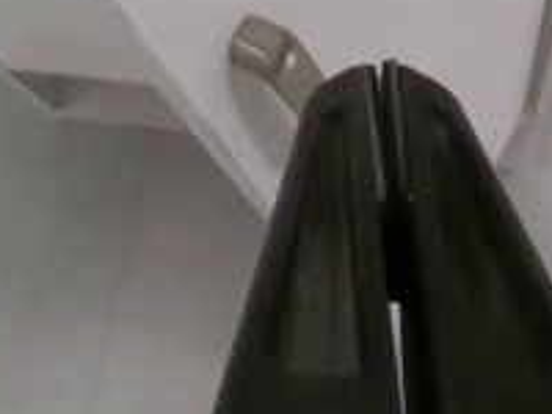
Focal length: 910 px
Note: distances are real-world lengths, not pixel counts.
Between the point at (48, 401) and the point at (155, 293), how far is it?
around 16.8 centimeters
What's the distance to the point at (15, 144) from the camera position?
around 112.2 centimeters
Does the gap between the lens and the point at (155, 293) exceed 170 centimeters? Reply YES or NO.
NO
